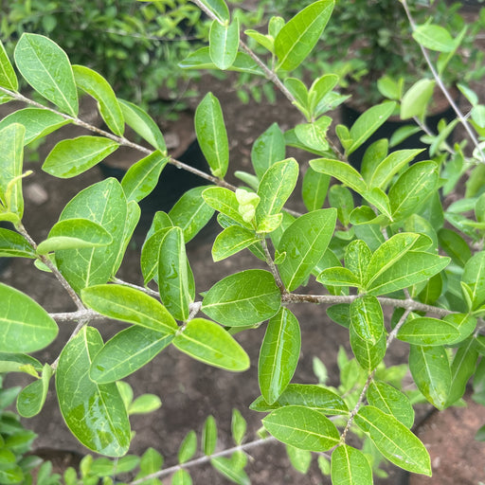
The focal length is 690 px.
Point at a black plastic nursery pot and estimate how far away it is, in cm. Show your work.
Location: (390, 130)
Opposite edges: (344, 124), (452, 133)
Span in the image = √((452 - 344)² + (133 - 124)²) = 108 px
Physical span ≈ 27.0 cm
Depth = focal length · physical span / span in the image = 690 · 27.0 / 108 = 172.5 cm
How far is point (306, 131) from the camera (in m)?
0.83
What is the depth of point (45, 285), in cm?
176.7
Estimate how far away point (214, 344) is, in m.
0.66
